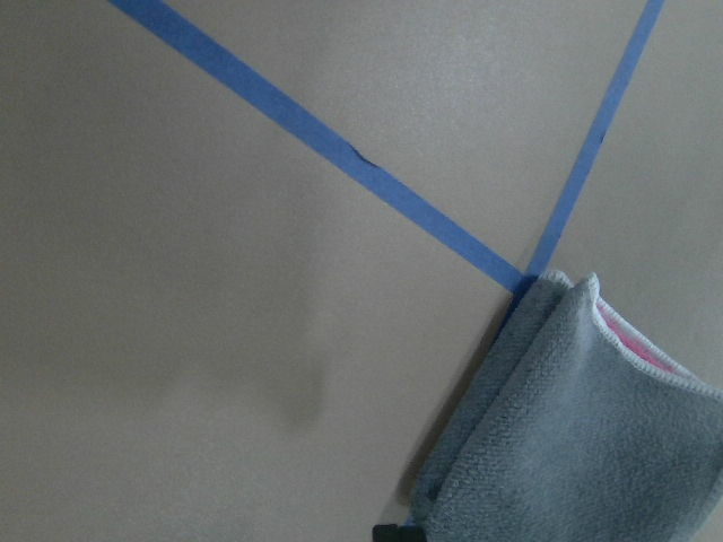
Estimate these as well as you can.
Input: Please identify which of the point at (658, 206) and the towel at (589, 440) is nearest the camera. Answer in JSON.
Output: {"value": "towel at (589, 440)"}
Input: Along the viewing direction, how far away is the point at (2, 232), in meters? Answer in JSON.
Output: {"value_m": 0.149}
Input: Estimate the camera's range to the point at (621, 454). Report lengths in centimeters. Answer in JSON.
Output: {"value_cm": 24.3}
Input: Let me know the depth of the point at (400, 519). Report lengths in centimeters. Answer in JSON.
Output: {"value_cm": 21.8}
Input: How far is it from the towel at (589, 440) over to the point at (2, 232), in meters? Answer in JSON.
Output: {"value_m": 0.240}
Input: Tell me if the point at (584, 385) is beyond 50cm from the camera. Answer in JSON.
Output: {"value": false}
